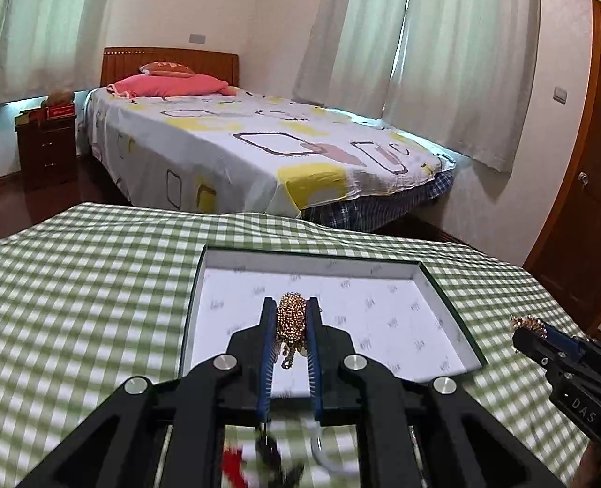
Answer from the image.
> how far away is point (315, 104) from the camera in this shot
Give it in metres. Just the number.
1.98
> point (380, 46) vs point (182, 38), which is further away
point (182, 38)
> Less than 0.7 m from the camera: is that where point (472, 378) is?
Yep.
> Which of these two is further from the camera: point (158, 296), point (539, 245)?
point (539, 245)
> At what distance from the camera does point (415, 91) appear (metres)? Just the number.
1.49
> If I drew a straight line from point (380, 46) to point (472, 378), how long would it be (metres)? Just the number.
1.91
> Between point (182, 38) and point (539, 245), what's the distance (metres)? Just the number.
3.13
